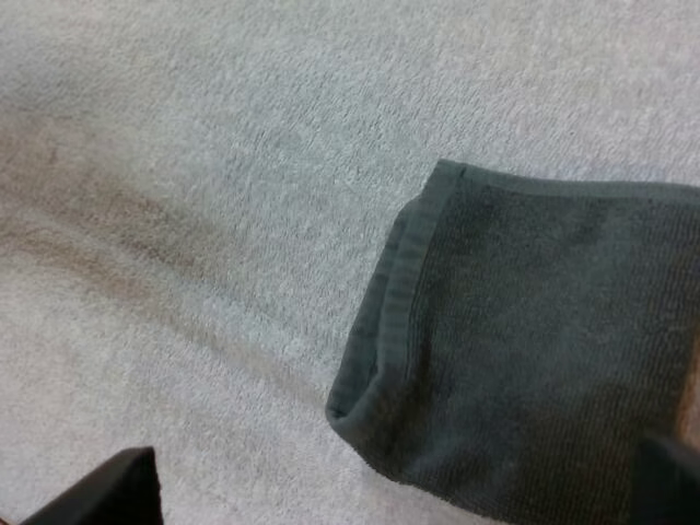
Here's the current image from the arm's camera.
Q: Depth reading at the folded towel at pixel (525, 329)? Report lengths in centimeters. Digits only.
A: 30.4
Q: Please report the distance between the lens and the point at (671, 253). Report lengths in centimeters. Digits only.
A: 28.4
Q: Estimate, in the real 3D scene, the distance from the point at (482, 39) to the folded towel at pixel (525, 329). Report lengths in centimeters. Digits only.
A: 15.7
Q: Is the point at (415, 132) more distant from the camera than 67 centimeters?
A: no
